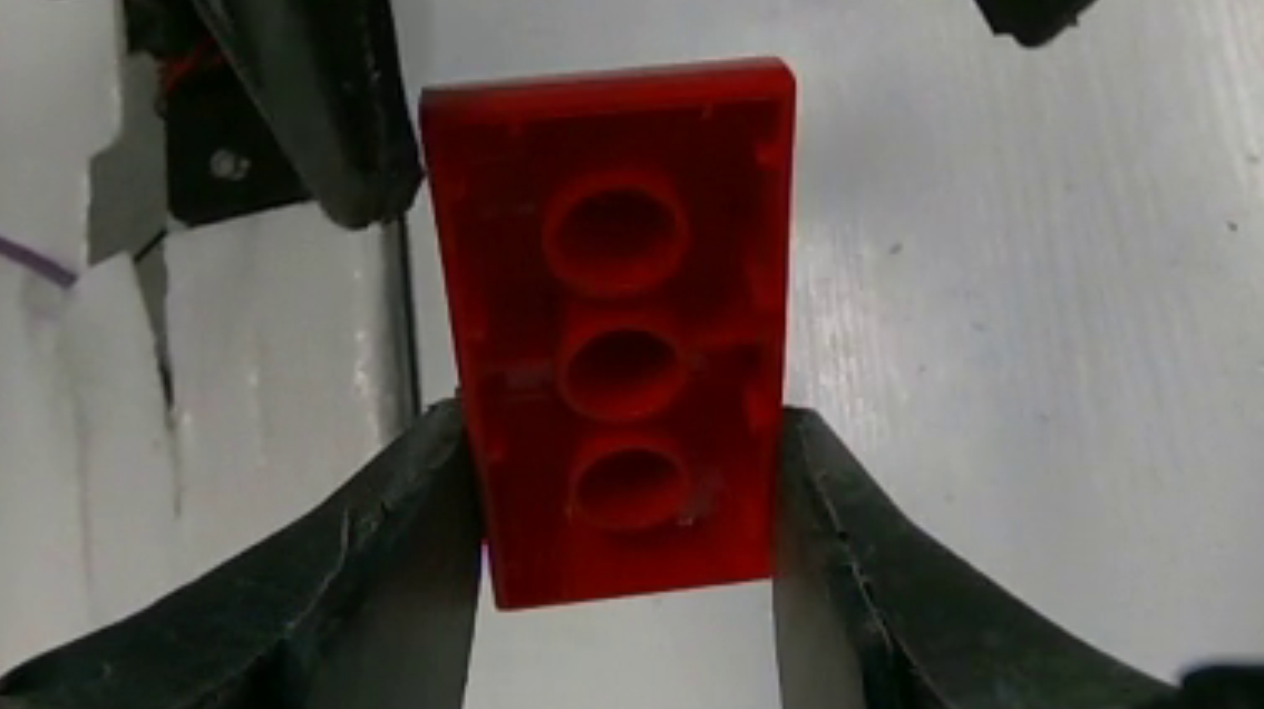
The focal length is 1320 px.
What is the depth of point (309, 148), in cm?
10.3
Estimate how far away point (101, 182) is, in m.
0.522
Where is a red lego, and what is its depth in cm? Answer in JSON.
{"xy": [606, 209], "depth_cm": 11.7}
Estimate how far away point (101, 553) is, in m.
0.484
